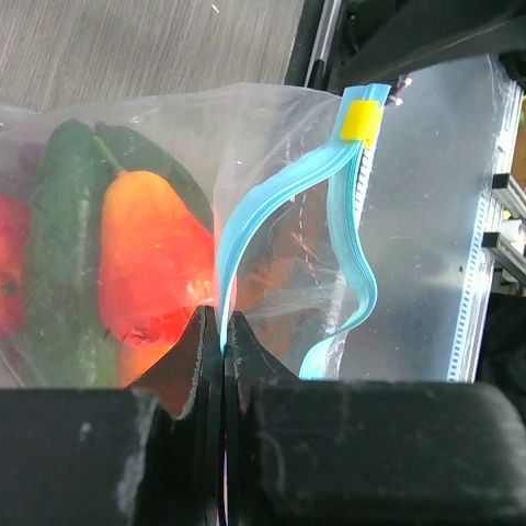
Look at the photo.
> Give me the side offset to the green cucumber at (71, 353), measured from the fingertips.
Left 7.0 cm.
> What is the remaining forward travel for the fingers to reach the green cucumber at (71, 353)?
1.5 cm.
